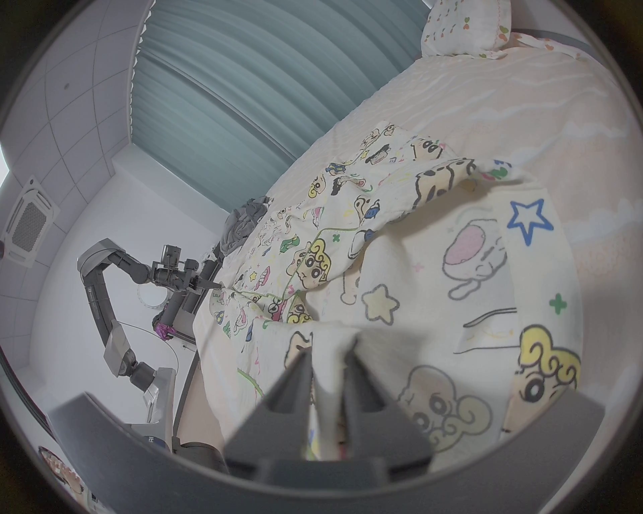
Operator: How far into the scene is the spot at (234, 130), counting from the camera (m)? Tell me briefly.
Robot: 1.367 meters from the camera.
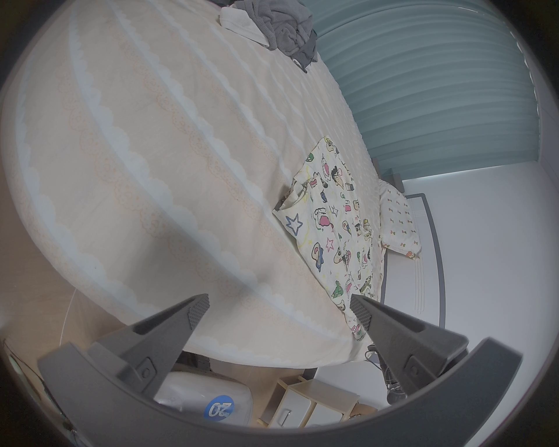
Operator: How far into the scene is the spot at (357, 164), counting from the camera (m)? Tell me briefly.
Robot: 0.627 meters from the camera.
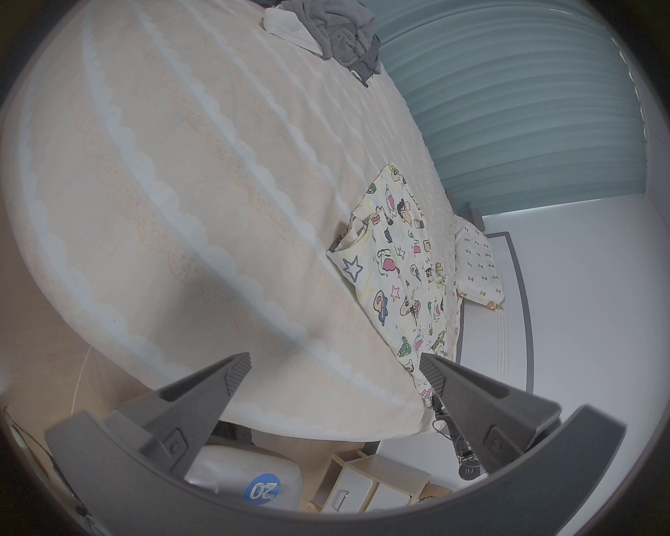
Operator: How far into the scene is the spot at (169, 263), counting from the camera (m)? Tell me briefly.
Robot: 0.086 meters from the camera.
